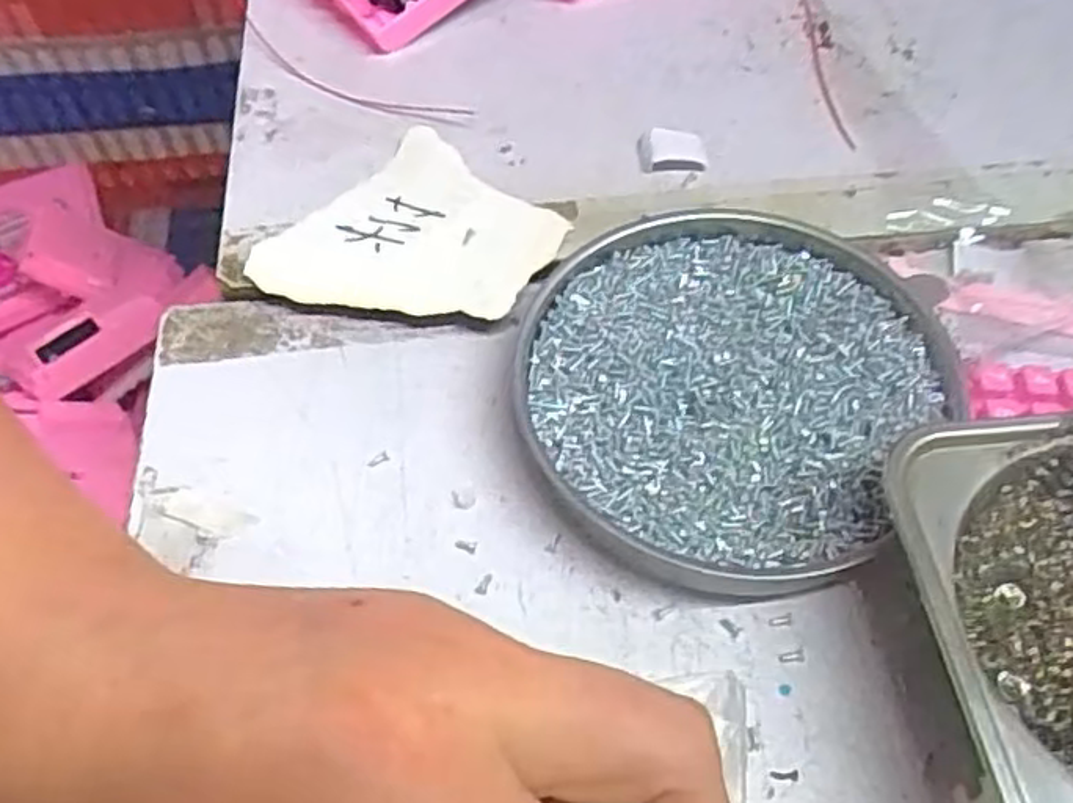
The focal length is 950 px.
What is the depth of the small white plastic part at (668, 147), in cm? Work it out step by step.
Opposite edges: (637, 150), (704, 149)
Physical size ~ 2.7 cm
Size in the image = sqrt((704 - 637)**2 + (150 - 149)**2) = 67 px
Depth = focal length * physical size / size in the image = 950 * 2.7 / 67 = 38.3 cm
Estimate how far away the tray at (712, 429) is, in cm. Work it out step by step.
Opposite edges: (513, 404), (965, 404)
Physical size ~ 14.7 cm
Size in the image = 965 - 513 = 452 px
Depth = focal length * physical size / size in the image = 950 * 14.7 / 452 = 30.9 cm
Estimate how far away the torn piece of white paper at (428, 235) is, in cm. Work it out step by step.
Opposite edges: (253, 245), (561, 245)
Physical size ~ 11.3 cm
Size in the image = 561 - 253 = 308 px
Depth = focal length * physical size / size in the image = 950 * 11.3 / 308 = 34.9 cm
